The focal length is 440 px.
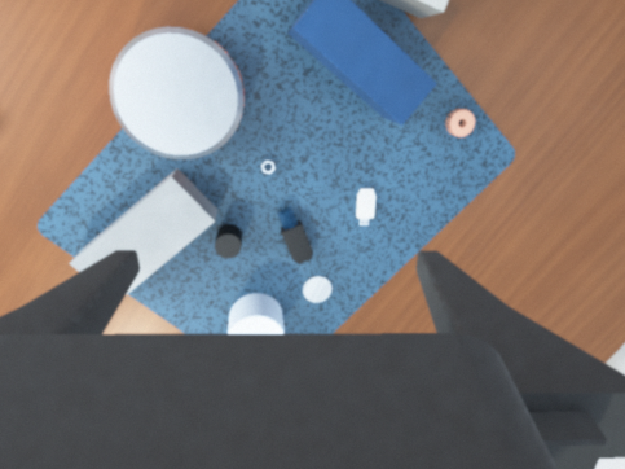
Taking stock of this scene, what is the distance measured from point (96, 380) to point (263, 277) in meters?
0.332

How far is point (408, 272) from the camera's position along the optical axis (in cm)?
39.7

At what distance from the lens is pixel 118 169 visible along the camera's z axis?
33.1 centimetres

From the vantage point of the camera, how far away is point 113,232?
32.0 centimetres

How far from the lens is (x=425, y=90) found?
0.289 meters

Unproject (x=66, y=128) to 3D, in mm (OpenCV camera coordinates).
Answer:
(-175, -76, 318)

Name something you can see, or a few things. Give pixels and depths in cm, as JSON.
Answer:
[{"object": "nut", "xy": [271, 170], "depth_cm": 34.1}, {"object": "cap", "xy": [228, 241], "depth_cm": 33.8}, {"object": "plug", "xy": [295, 236], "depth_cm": 35.5}, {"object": "can", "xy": [176, 92], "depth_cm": 28.4}, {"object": "block", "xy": [361, 55], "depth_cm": 27.6}]

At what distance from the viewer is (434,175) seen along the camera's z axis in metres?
0.365

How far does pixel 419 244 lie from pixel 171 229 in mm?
207

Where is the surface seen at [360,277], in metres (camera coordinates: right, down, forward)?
(0.043, 0.038, 0.391)

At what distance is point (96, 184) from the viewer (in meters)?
0.333

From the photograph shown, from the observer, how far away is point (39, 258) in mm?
350

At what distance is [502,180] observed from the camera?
377mm
